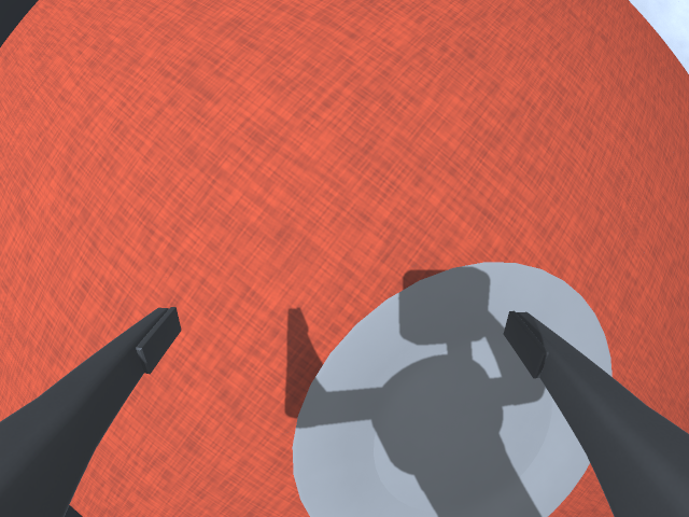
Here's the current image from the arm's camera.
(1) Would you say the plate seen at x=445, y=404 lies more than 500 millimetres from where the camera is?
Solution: No
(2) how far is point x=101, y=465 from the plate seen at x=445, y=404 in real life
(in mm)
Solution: 292 millimetres
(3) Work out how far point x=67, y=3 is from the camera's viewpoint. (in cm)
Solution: 20.4 centimetres
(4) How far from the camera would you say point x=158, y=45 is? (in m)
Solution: 0.212 metres
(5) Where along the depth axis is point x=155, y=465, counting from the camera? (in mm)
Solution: 205 millimetres
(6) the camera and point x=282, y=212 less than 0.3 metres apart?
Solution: Yes
